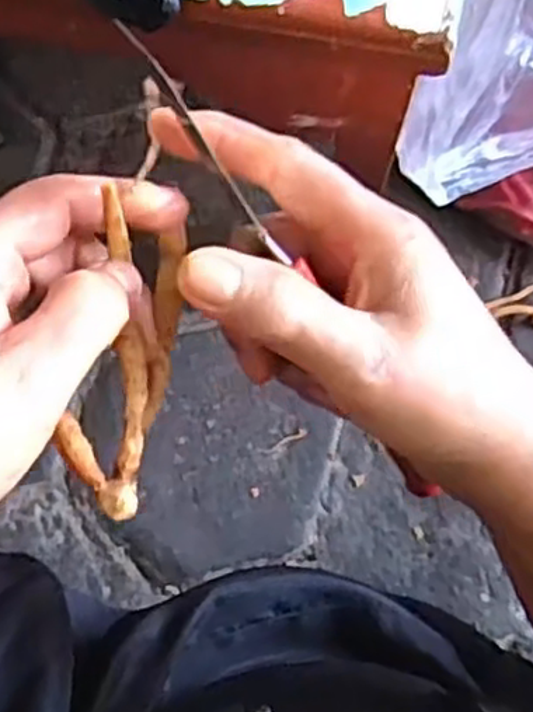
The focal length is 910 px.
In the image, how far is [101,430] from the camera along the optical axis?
2.339 feet

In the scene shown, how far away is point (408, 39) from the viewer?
0.42 meters

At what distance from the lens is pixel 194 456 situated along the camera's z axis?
0.71 m

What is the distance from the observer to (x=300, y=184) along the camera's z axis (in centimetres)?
27.8

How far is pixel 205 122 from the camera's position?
28.3 centimetres

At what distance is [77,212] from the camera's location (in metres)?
0.27

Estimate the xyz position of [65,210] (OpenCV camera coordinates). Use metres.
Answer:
(-0.060, -0.043, 0.268)

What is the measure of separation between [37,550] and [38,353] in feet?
1.62

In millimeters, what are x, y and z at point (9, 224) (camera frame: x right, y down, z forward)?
(-73, -37, 254)

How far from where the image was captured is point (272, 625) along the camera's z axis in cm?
44.2

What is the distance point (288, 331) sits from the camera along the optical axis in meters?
0.26

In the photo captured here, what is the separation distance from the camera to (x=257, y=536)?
0.70m

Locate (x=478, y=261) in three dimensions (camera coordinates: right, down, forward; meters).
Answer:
(0.173, -0.078, 0.760)
